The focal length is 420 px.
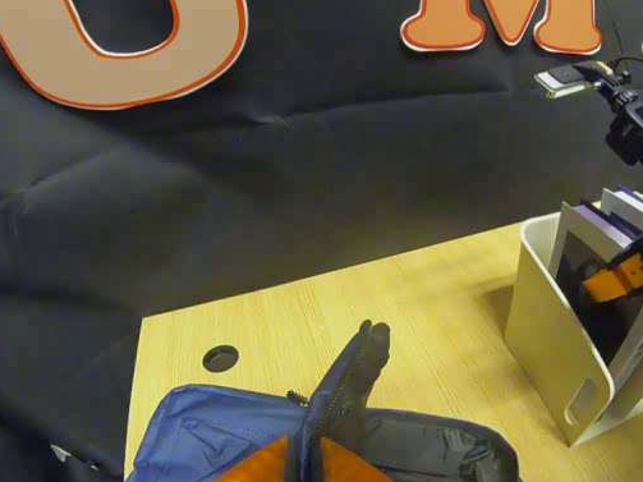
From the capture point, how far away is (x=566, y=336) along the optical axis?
1.242 ft

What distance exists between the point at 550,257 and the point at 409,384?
273mm

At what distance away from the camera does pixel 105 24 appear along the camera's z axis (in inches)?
13.32

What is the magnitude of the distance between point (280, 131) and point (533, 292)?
39.0 cm

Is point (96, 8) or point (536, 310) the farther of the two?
point (536, 310)

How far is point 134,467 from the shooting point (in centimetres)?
31.2

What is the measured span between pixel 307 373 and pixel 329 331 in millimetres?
90

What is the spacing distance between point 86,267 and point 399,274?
0.524 m

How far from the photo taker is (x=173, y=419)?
1.195ft

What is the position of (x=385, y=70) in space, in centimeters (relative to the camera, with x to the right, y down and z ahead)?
(8.3, -24.4, 47.0)

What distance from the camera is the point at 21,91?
0.362 meters

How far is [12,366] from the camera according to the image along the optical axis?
52.4 centimetres

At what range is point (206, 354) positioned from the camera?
1.975 feet

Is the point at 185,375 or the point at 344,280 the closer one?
the point at 185,375

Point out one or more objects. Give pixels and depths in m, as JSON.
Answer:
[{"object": "blue schoolbag", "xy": [192, 444], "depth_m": 0.345}, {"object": "white bookshelf", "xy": [551, 340], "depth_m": 0.412}]

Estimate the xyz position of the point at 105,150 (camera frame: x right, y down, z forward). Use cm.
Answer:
(-27.5, -13.9, 46.3)

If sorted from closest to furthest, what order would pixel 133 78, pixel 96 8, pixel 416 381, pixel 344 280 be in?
1. pixel 96 8
2. pixel 133 78
3. pixel 416 381
4. pixel 344 280

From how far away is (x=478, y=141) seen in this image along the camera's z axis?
58.8cm
